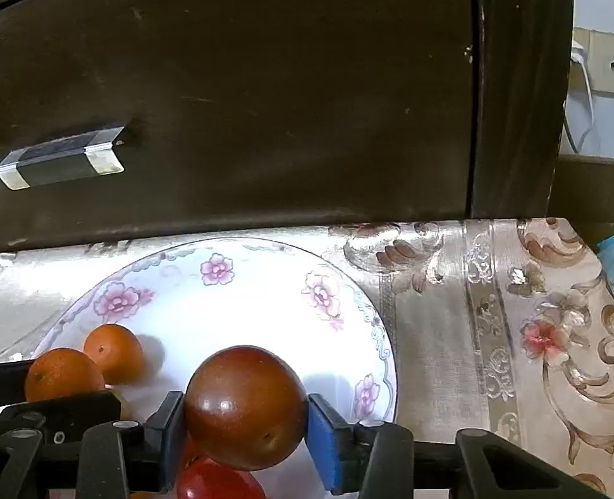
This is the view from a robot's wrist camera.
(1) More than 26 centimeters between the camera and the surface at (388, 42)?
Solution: Nope.
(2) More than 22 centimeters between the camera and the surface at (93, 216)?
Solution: Yep.
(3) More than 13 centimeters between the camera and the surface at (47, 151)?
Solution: Yep.
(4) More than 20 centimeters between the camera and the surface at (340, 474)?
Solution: Nope.
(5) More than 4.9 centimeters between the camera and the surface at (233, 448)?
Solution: Yep.
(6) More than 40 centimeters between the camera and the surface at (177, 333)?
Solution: Nope.
